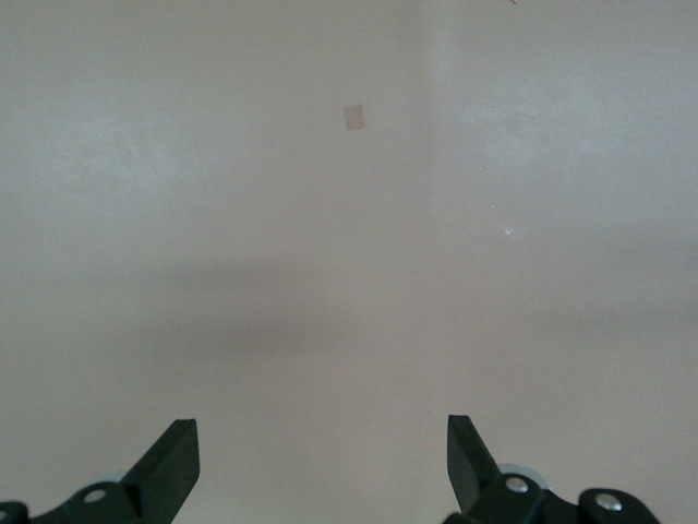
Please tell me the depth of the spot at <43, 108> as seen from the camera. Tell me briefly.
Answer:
555 millimeters from the camera.
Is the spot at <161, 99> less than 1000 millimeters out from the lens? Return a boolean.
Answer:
true
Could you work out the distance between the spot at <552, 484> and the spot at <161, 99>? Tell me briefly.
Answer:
They're about 755 millimeters apart.
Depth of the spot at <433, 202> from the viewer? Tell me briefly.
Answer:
It's 543 millimeters away.
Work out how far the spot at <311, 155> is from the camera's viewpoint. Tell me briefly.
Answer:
Looks like 543 millimeters.
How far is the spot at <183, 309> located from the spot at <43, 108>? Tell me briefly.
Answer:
Looks like 322 millimeters.
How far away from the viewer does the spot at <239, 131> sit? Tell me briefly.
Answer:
I'd estimate 544 millimeters.
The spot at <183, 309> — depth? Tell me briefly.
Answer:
Estimated at 595 millimeters.
